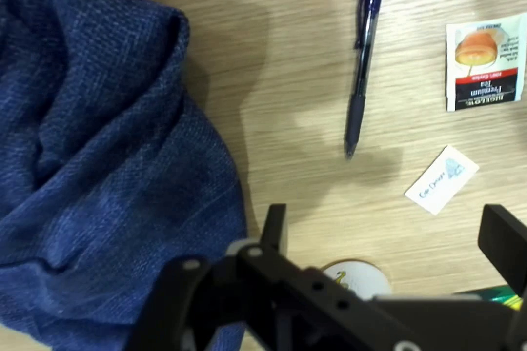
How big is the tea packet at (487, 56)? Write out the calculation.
True size ~ 6.0 cm
Endpoints: (487, 20), (487, 104)
Apparent size = 104 - 20 = 84 px
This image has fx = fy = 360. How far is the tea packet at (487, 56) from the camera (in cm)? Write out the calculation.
Depth = focal length * true size / apparent size = 360 * 6.0 / 84 = 25.7 cm
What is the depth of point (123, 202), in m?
0.240
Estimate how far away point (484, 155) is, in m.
0.297
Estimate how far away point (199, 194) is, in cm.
28.2
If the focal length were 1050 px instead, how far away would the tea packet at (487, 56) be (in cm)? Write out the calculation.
Depth = focal length * true size / apparent size = 1050 * 6.0 / 84 = 75.0 cm
